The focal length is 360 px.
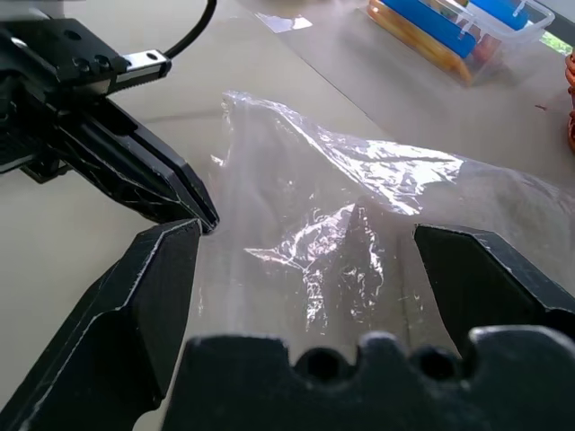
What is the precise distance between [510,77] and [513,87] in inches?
0.72

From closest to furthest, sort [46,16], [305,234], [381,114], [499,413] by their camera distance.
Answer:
1. [499,413]
2. [46,16]
3. [305,234]
4. [381,114]

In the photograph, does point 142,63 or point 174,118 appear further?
point 174,118

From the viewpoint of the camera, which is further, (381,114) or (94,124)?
(381,114)

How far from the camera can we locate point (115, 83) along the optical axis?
148mm

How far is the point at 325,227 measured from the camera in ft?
0.64

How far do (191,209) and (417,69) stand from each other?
29.6cm

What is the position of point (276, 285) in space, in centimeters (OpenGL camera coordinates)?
(-0.4, -3.9, -18.9)

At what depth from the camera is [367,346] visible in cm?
5.0

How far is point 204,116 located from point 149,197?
124 millimetres

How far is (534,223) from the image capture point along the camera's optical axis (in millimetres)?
189

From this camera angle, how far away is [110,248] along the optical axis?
0.19 metres

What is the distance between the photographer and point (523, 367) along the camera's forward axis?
4.4cm

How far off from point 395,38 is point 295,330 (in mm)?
340

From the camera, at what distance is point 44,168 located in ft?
0.50

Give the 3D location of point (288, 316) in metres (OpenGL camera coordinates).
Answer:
(0.003, -0.052, -0.178)

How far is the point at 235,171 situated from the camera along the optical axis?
0.22 meters

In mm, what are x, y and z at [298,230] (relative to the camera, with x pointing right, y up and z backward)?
(9, -9, -196)

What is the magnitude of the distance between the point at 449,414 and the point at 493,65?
419 mm

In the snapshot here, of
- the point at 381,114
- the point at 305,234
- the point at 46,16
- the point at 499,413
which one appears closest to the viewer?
the point at 499,413

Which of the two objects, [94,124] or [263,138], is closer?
[94,124]

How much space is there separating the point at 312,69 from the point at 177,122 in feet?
0.46

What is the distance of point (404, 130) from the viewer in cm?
28.4
